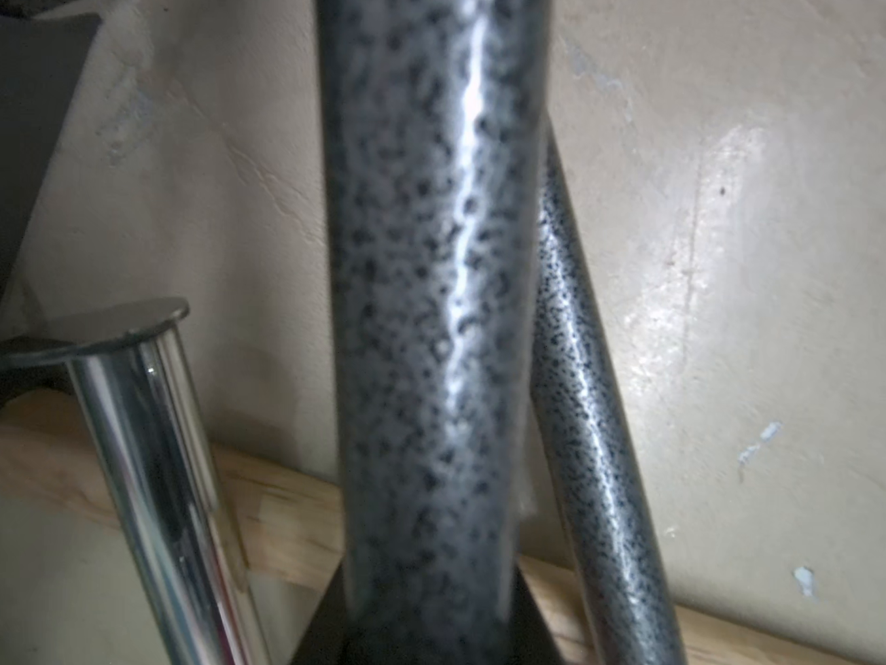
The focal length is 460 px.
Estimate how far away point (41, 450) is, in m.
0.128
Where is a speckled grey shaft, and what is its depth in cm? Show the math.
Position in the image: (574, 383)
Endpoints: (545, 445), (627, 424)
Apparent span = √((627 − 545)² + (445 − 424)²) = 85 px
Actual span ≈ 2.2 cm
Distance from the camera = focal length × actual span / apparent span = 460 × 2.2 / 85 = 11.9 cm
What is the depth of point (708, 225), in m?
0.133
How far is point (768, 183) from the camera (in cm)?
13.0
